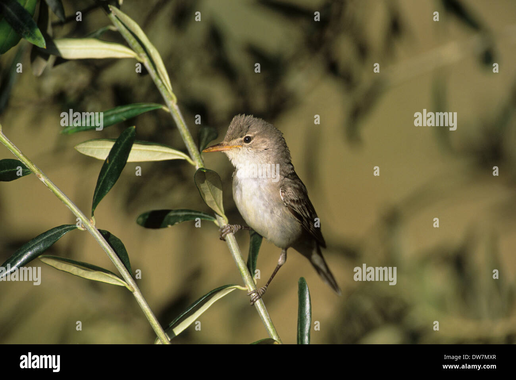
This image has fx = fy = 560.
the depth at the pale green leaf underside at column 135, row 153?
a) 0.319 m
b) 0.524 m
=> a)
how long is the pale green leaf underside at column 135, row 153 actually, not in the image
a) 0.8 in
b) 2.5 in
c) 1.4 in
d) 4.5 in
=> b)
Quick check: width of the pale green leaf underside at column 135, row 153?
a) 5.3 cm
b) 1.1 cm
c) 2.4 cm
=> b)
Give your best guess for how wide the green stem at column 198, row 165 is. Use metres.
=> 0.004 m
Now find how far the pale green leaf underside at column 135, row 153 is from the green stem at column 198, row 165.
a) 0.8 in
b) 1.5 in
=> b)
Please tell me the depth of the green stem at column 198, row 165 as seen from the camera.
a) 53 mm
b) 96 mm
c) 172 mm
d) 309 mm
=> d)
